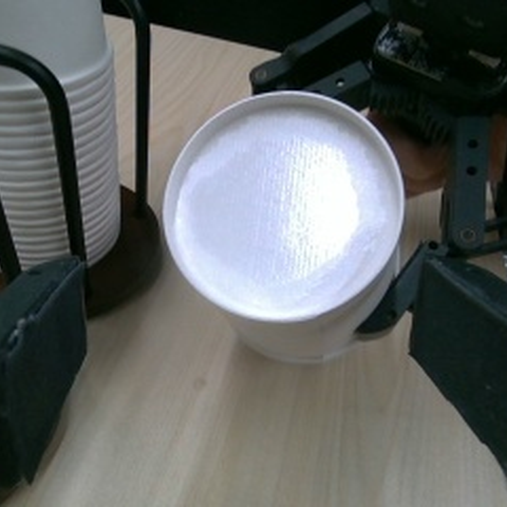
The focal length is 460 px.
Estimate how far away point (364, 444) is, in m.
0.195
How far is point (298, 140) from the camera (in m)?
0.108
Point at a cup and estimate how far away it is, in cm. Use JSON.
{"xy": [284, 195], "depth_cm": 10.7}
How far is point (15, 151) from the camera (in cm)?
17.3
